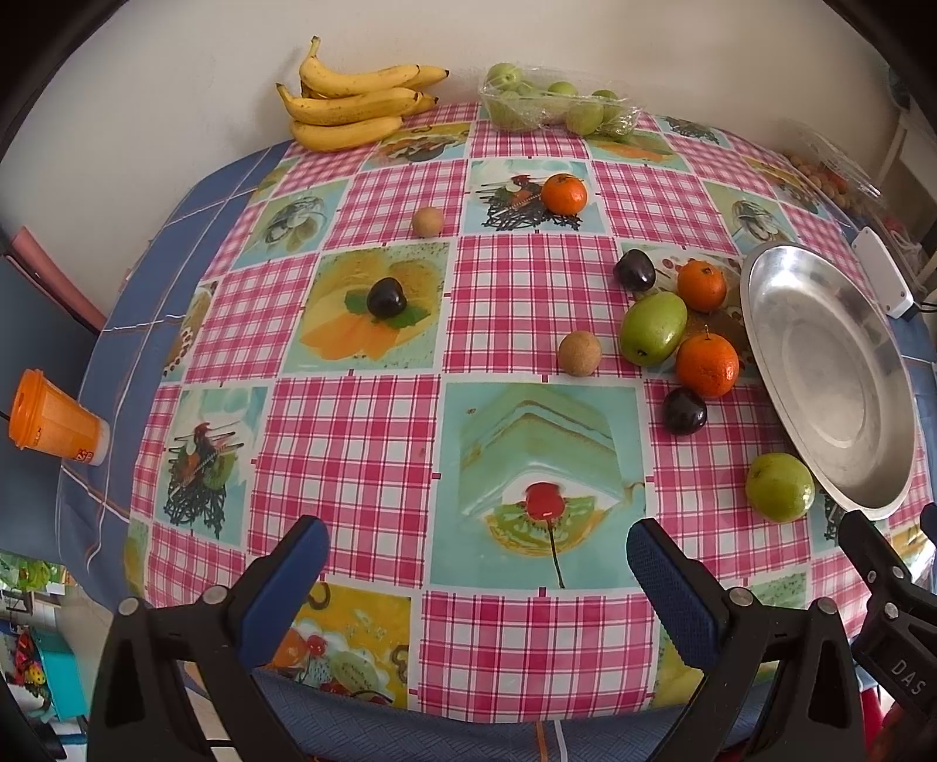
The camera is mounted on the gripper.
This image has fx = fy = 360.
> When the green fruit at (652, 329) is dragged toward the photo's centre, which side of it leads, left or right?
left
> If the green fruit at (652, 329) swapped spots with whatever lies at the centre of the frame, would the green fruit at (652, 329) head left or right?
left
